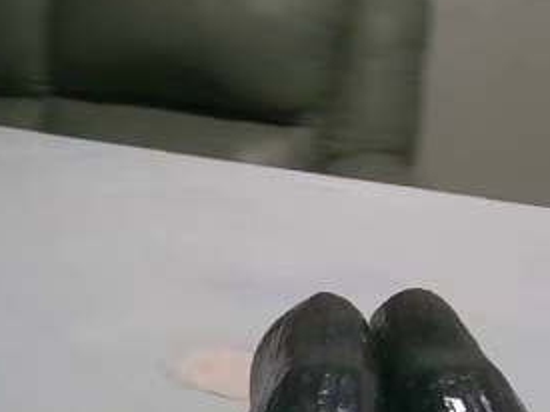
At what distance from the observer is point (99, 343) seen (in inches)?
15.43

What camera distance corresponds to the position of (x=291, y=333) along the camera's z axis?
8.7 cm

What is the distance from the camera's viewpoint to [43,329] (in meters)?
0.399

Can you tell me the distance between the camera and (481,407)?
0.068 metres

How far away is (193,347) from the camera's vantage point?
396 mm

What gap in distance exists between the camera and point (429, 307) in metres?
0.090

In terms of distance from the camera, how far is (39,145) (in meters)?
0.888

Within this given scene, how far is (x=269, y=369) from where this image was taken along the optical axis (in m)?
0.083

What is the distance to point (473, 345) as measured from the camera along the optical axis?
0.083 metres
